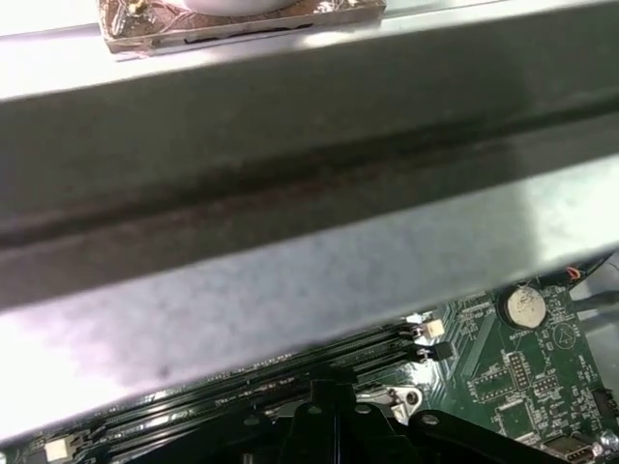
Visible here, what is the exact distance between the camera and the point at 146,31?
205 mm

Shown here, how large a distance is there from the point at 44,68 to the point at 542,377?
0.299 metres

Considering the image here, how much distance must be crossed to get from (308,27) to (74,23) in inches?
5.11

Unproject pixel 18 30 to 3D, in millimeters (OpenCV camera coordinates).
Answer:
(-155, -111, 203)

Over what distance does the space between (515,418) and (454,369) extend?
0.038m

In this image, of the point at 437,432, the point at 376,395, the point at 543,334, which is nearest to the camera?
the point at 437,432

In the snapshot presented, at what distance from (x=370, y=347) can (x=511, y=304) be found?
0.236 ft

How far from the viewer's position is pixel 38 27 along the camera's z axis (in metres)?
0.205

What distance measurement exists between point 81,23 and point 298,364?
0.215 m

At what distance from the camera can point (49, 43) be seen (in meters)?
0.204

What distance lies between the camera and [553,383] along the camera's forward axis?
7.29 inches

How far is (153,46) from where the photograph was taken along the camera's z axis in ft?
0.689

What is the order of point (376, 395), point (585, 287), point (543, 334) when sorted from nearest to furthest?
point (376, 395) → point (543, 334) → point (585, 287)

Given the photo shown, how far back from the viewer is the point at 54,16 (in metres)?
0.207

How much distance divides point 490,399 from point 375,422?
10.4 centimetres

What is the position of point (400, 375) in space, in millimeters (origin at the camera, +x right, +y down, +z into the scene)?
(43, 63, 175)

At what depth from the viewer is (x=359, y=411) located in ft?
0.366

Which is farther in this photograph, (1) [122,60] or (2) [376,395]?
(1) [122,60]

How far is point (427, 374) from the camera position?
0.581ft

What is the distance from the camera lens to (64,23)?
207mm

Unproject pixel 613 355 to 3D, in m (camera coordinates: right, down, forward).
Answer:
(0.168, 0.064, 0.207)

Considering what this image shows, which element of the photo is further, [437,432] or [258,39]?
[258,39]
